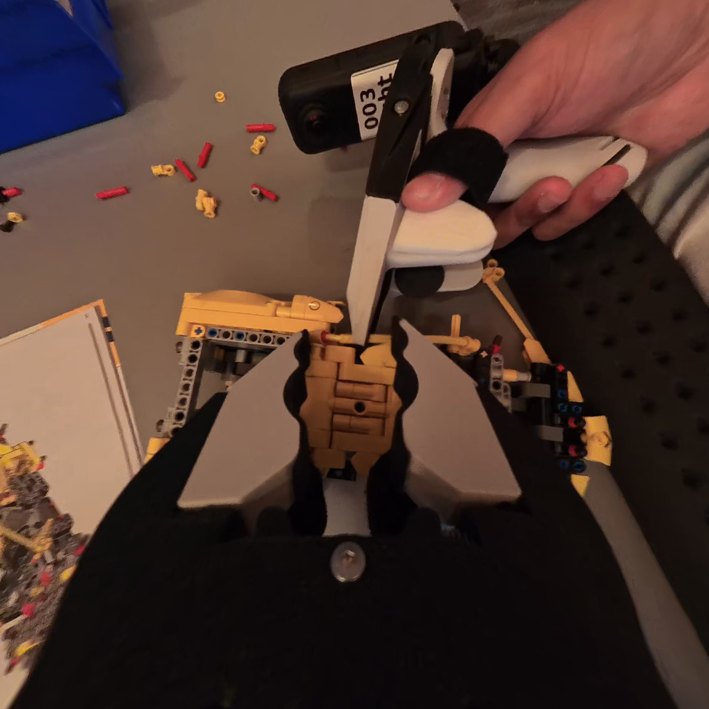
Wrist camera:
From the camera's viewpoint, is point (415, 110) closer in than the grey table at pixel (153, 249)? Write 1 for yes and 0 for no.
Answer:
1
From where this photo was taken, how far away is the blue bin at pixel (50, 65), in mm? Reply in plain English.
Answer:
Seen from the camera, the blue bin at pixel (50, 65) lies at a depth of 217 mm.
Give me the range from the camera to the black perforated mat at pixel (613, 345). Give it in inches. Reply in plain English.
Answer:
The black perforated mat at pixel (613, 345) lies at roughly 7.3 in from the camera.
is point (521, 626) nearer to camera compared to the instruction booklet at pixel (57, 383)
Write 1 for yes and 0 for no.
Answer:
1
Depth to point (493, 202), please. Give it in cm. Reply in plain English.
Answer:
From where the picture was taken, point (493, 202) is about 17.1 cm away.
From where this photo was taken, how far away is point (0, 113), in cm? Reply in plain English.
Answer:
From the lens, point (0, 113) is about 23.3 cm away.
